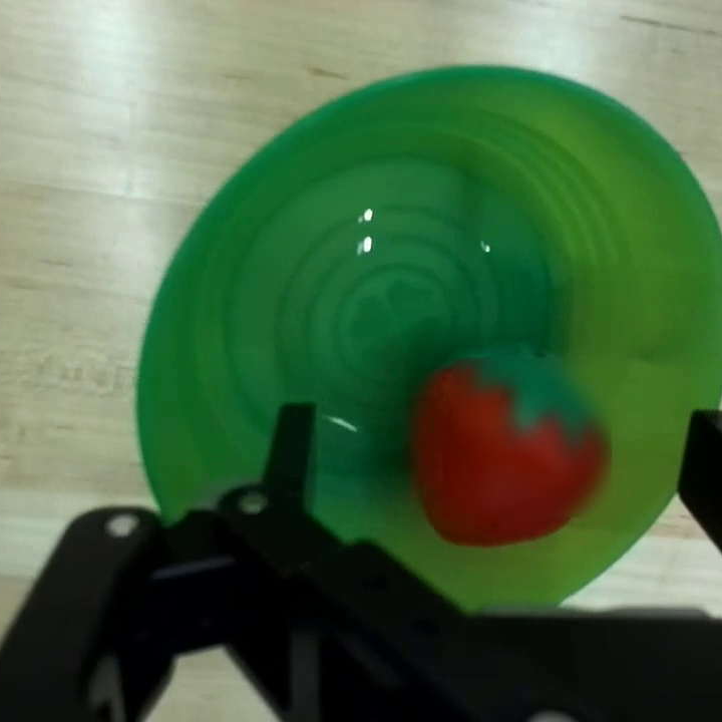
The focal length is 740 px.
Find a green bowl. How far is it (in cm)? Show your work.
Position in the image: (470, 212)
Opposite edges: (180, 248), (719, 401)
Span in pixels = √((719 - 180)² + (401 - 248)²) = 560 px
True span ≈ 14.8 cm
Distance from the camera = focal length × true span / span in pixels = 740 × 14.8 / 560 = 19.6 cm
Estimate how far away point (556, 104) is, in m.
0.172
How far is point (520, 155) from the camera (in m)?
0.175
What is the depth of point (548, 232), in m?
0.183
